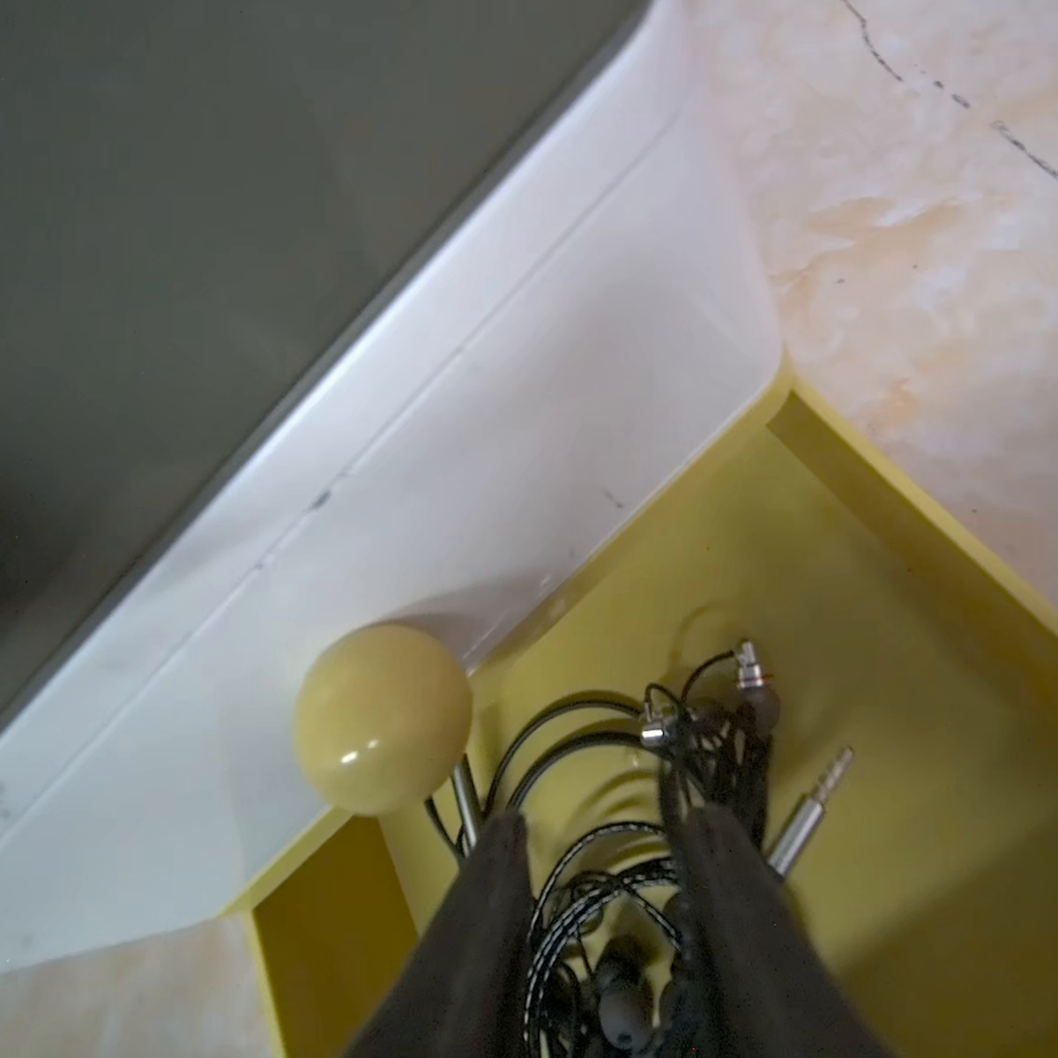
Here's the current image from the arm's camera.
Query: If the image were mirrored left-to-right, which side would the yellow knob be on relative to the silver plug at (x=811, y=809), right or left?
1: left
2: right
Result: 2: right
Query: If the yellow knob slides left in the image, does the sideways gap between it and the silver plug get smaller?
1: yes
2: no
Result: 2: no
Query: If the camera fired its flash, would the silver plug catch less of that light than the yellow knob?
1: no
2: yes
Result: 2: yes
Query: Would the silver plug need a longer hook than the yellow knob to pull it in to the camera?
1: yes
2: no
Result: 1: yes
